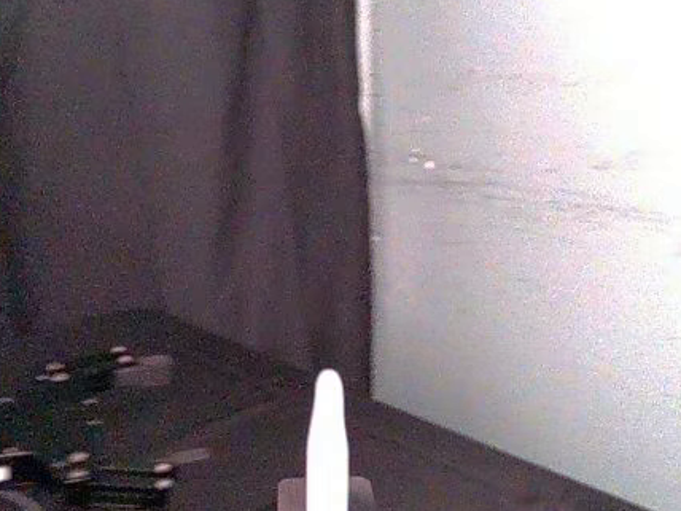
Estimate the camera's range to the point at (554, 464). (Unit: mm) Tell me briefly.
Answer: 839mm from the camera.
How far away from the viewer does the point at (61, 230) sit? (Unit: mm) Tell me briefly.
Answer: Close to 771mm.
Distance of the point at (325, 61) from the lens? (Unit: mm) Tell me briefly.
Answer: Around 855mm.
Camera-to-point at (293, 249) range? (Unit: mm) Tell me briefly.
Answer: Somewhere near 931mm.
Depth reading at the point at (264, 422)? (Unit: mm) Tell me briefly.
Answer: Somewhere near 562mm.
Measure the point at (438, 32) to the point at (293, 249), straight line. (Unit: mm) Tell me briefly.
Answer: Best guess: 356mm.
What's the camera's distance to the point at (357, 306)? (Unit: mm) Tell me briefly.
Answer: Somewhere near 942mm.
